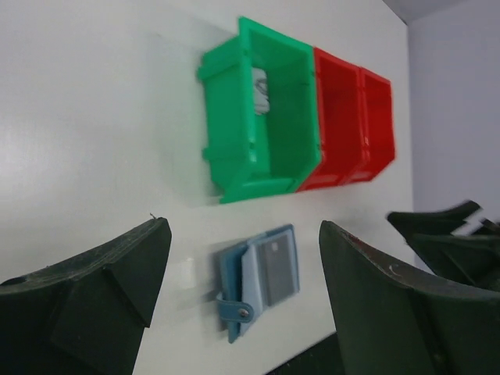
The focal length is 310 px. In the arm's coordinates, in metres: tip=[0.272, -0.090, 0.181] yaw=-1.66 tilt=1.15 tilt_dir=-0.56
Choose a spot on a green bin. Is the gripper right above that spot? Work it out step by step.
Green bin: pixel (242, 141)
Where the gripper would land: (113, 215)
Error right in the picture ≈ 0.094 m
Error up in the picture ≈ 0.073 m
Picture right, in the arm's axes = (cos(yaw), sin(yaw)) = (cos(-1.66), sin(-1.66)) = (-0.089, -0.996)
Picture up, in the arm's axes = (-sin(yaw), cos(yaw)) = (0.996, -0.089)
Move = error right × picture right + error up × picture up = 0.094 × (-0.089, -0.996) + 0.073 × (0.996, -0.089) = (0.064, -0.100) m
Goal = tip + move = (0.272, -0.090) + (0.064, -0.100) = (0.336, -0.190) m
Distance to move = √(0.064² + (-0.100)²) = 0.119 m
Lined up (within 0.02 m)? 0.119 ≥ 0.02, so no
